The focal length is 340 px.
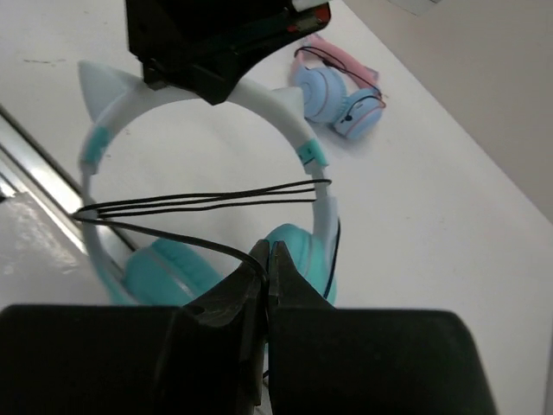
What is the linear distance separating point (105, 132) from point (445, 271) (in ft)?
1.731

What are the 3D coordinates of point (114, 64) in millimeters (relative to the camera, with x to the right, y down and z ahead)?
(-218, -181, 432)

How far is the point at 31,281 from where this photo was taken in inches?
11.81

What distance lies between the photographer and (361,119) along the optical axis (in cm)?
51.4

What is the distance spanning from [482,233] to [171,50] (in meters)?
0.657

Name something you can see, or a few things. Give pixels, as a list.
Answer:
- thin black cable (199, 201)

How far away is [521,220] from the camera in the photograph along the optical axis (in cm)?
72.4

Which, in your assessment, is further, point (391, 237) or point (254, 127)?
point (391, 237)

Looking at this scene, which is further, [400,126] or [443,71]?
[443,71]

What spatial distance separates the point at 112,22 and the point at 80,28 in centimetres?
4.4

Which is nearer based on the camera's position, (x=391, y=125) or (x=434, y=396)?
(x=434, y=396)

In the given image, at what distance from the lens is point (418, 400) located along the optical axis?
0.029m

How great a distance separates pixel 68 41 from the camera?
1.369ft

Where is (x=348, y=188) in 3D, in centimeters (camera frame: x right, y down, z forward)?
(10.0, -2.5, 52.8)

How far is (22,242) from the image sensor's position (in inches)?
12.14

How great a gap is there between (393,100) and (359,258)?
37.6 cm

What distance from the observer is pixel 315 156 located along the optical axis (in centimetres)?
26.1

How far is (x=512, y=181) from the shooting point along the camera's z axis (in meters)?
0.775
